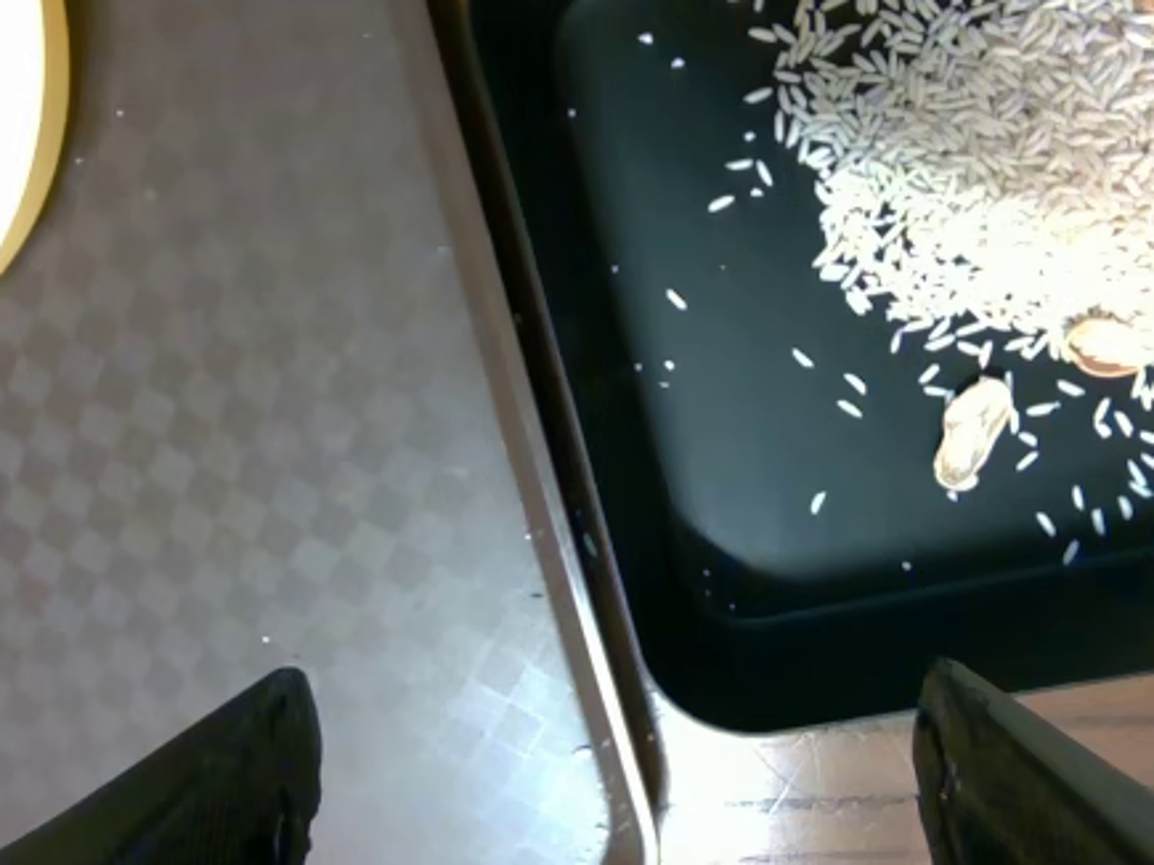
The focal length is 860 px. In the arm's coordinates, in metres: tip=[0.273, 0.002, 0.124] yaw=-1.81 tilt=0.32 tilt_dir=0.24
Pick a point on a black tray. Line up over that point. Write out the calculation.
Black tray: pixel (799, 606)
Spot straight below the gripper: (679, 488)
Gap right in the image ≈ 0.032 m
Gap up in the image ≈ -0.030 m
Image right, in the arm's axes = (cos(yaw), sin(yaw)) = (cos(-1.81), sin(-1.81)) = (-0.237, -0.972)
Image up, in the arm's axes = (-sin(yaw), cos(yaw)) = (0.972, -0.237)
Move = gap right · image right + gap up · image up = 0.032 · (-0.237, -0.972) + (-0.030) · (0.972, -0.237) = (-0.037, -0.024) m
New position = tip + move = (0.273, 0.002) + (-0.037, -0.024) = (0.236, -0.022) m
Distance to move = √((-0.037)² + (-0.024)²) = 0.044 m
Lined up to begin with (within 0.02 m)? 0.044 ≥ 0.02, so no
